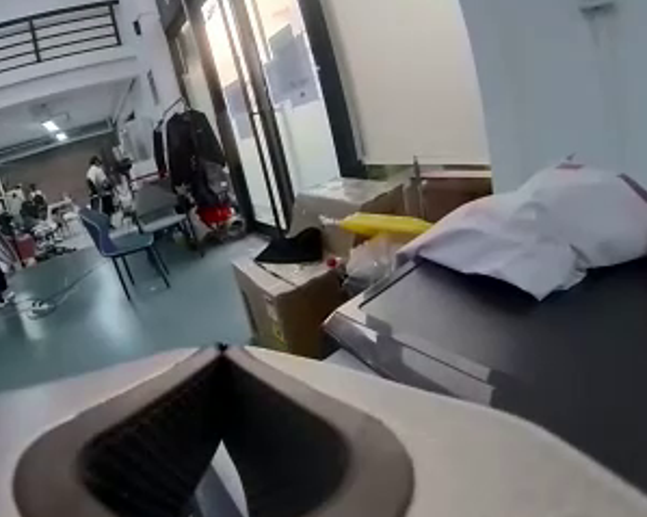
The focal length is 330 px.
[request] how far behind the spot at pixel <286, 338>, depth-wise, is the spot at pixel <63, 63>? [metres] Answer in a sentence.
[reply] My estimate is 1.71 m.
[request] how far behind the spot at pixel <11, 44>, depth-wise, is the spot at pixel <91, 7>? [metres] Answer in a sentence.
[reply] My estimate is 0.56 m.
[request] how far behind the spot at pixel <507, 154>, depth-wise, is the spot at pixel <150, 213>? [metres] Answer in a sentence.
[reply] My estimate is 1.79 m.
